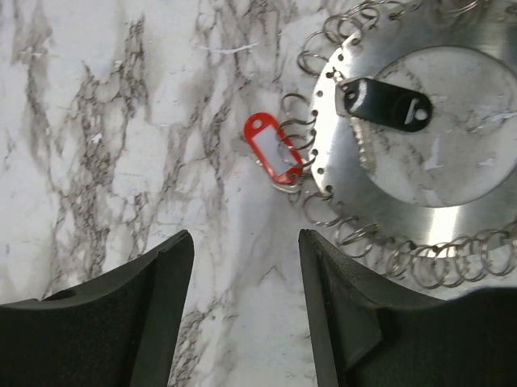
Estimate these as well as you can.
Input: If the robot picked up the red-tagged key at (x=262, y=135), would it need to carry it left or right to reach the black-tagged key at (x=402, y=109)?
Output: Right
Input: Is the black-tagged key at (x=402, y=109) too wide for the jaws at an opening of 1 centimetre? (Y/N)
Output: Y
